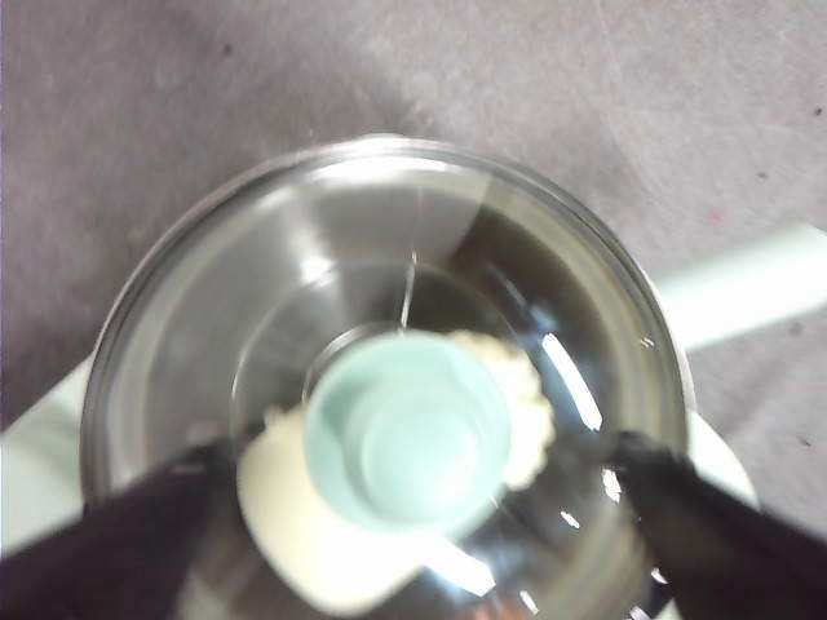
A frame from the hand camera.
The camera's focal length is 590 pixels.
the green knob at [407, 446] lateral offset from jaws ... 4 millimeters left
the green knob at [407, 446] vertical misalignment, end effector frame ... 8 millimeters up
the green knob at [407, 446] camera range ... 111 millimeters
